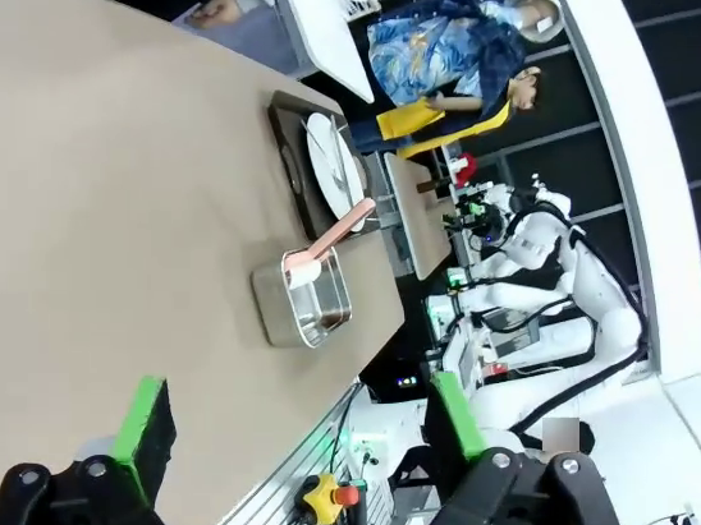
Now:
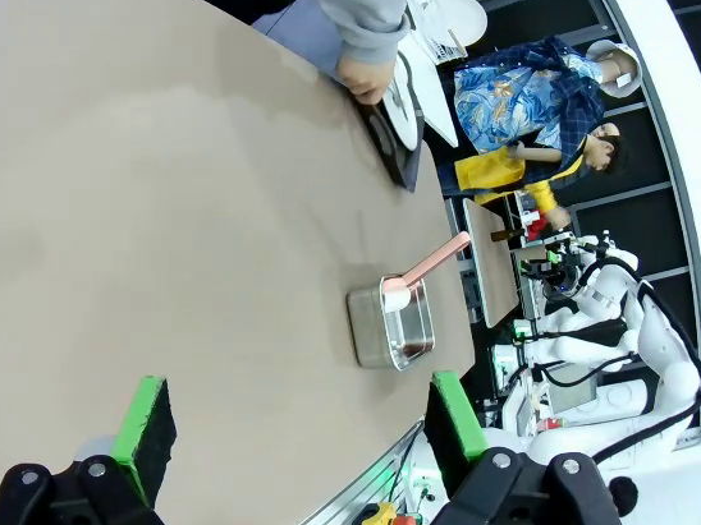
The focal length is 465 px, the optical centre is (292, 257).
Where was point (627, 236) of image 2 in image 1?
[557, 177]
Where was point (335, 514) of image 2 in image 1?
[276, 490]
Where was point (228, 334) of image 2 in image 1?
[117, 337]
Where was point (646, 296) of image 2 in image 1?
[578, 242]
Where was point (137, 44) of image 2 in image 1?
out of view
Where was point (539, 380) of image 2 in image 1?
[478, 326]
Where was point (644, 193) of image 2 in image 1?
[572, 134]
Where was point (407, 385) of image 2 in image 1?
[327, 357]
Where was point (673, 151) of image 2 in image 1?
[601, 92]
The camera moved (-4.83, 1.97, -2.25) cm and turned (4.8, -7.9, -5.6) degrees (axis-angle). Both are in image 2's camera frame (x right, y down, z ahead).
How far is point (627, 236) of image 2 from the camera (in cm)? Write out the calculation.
In image 1: (557, 177)
Lens distortion: too large to triangulate
Depth ≈ 386.0 cm
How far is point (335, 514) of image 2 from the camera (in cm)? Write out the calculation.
In image 1: (276, 490)
Lens distortion: too large to triangulate
Depth ≈ 73.0 cm
